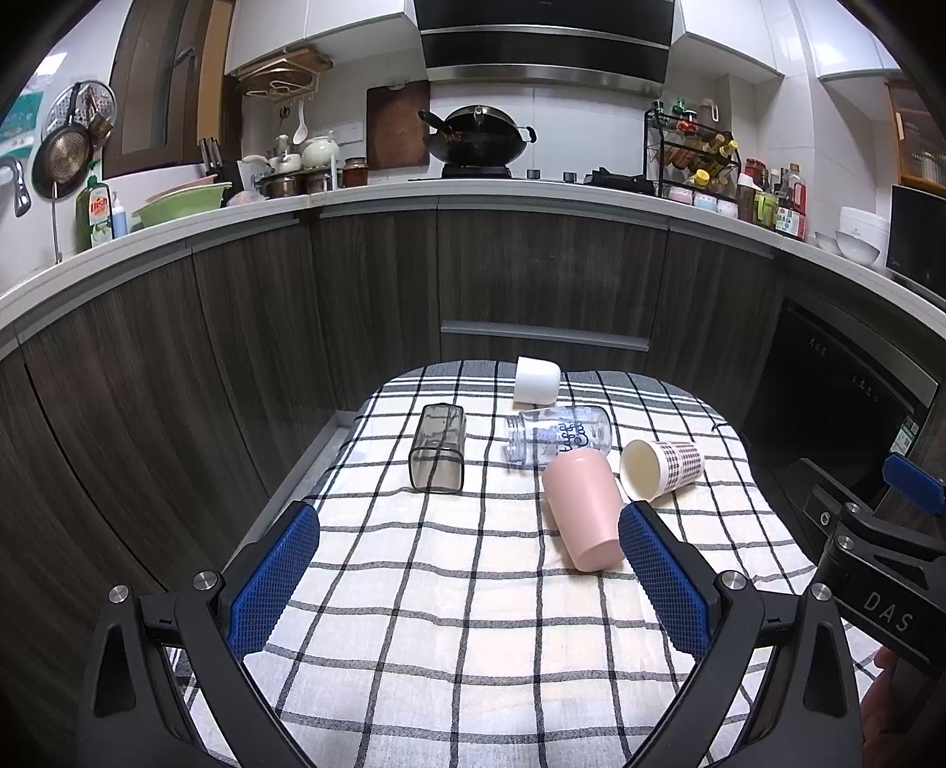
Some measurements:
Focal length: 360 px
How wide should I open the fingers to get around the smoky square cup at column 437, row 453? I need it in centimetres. 5.5
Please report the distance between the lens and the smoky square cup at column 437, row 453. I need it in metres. 0.372
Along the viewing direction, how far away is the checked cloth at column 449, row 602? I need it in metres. 0.282
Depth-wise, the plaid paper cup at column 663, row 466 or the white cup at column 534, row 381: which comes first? plaid paper cup
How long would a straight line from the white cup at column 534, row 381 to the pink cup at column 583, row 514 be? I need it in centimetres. 25.1
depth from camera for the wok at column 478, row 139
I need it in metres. 0.852
